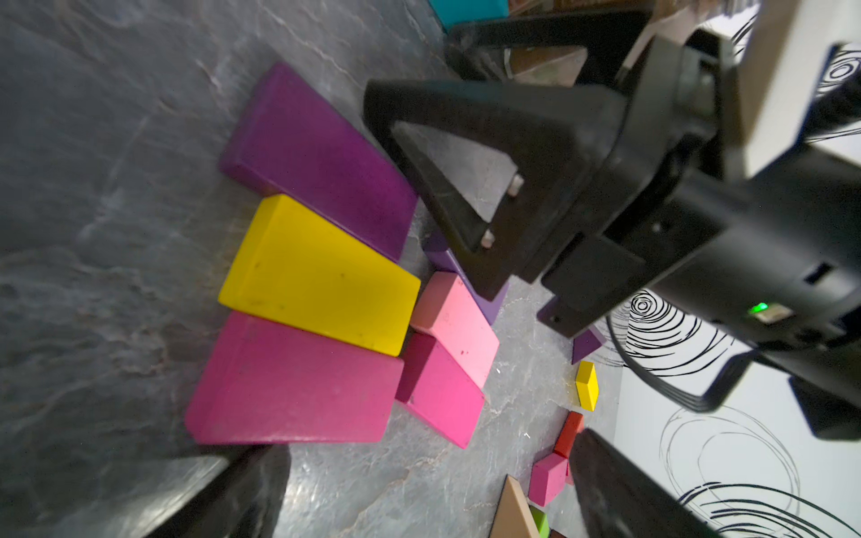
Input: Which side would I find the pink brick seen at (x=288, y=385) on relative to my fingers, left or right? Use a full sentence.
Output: Compared with the jaws, the pink brick seen at (x=288, y=385) is off to the left.
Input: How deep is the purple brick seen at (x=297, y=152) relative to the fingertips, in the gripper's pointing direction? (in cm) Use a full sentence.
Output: The remaining forward travel before the fingers are even with the purple brick seen at (x=297, y=152) is 2.3 centimeters.
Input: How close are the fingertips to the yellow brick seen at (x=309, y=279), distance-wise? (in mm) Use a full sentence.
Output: The yellow brick seen at (x=309, y=279) lies roughly 60 millimeters from the fingertips.
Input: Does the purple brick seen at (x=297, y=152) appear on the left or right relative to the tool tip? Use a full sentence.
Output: Relative to the gripper, the purple brick seen at (x=297, y=152) is on the left.
